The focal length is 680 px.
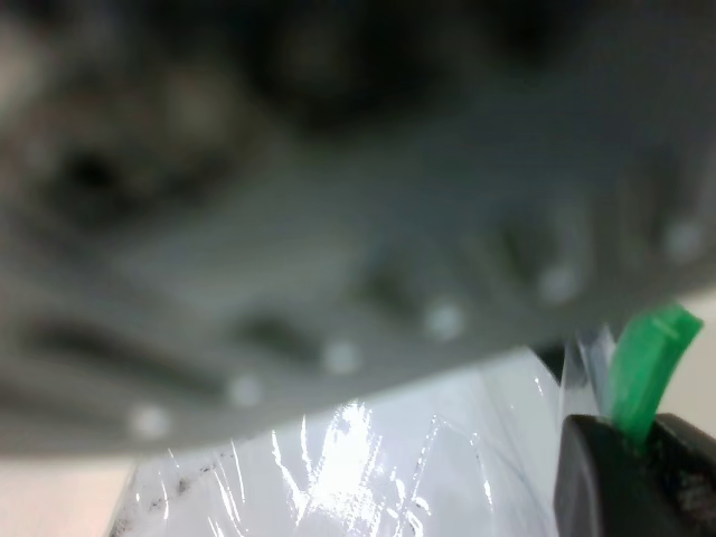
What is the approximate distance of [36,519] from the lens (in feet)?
0.97

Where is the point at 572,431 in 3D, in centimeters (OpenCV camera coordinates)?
(3.8, 2.7, 11.9)

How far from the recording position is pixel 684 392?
240 mm

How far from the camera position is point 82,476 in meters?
0.29

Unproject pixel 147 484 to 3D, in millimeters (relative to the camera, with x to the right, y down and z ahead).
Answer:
(-84, 87, 283)

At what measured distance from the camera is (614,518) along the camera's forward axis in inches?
3.55

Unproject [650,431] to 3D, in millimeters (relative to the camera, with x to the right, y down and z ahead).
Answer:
(52, 27, 119)

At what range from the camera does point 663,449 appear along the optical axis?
11.4cm

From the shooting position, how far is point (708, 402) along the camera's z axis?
238 mm

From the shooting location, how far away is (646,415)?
11.0 cm

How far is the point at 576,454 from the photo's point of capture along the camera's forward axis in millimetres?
115

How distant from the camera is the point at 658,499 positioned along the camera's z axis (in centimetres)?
9.6

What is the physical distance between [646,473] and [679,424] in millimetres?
20
